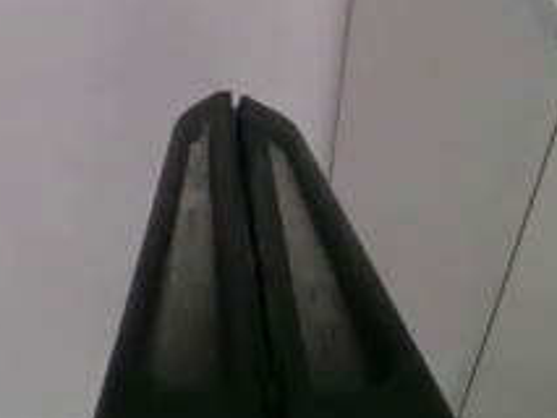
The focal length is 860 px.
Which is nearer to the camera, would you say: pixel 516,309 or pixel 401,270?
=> pixel 516,309
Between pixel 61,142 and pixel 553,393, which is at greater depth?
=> pixel 61,142
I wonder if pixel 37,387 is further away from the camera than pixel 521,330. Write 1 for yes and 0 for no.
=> 1
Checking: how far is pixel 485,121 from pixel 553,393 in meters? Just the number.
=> 0.163
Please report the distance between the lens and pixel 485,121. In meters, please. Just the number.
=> 0.417
